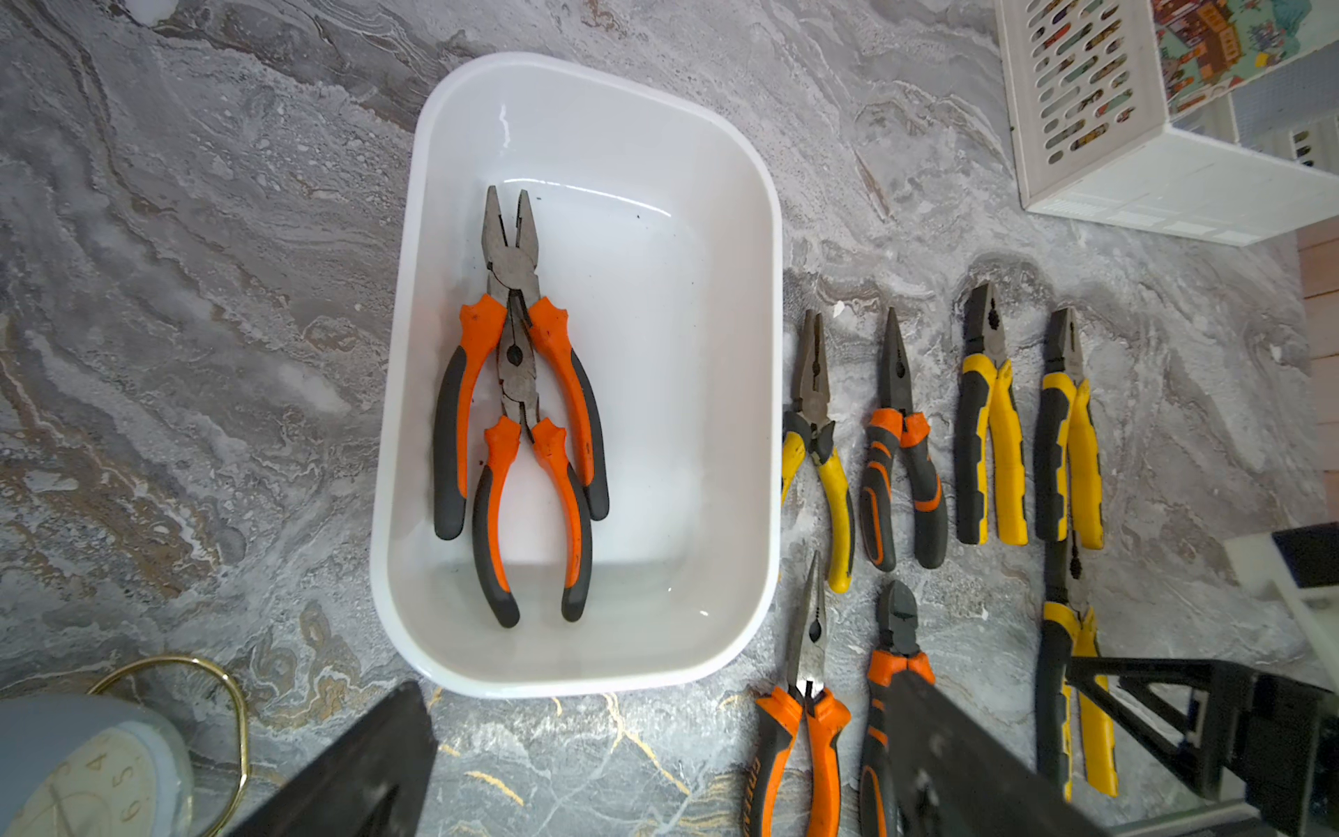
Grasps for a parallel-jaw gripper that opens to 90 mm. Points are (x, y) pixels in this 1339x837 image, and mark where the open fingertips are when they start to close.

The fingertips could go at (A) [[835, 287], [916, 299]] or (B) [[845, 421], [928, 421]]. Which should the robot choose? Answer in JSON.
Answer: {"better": "B", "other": "misses"}

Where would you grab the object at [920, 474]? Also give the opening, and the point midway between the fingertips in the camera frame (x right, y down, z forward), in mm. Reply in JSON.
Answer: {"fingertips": [[838, 451], [944, 462]], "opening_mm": 87, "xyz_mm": [155, 18, 309]}

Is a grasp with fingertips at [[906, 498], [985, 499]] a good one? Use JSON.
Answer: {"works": false, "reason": "off_balance"}

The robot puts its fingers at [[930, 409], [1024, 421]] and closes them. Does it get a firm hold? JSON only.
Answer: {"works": true}

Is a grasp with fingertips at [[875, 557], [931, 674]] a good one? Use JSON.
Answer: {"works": false, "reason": "blocked"}

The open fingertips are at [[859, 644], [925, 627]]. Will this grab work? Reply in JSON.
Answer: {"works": true}

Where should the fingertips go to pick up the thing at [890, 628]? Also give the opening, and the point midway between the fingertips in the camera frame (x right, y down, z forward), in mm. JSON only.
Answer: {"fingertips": [[863, 628], [921, 615]], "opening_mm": 46, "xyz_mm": [149, 114, 296]}

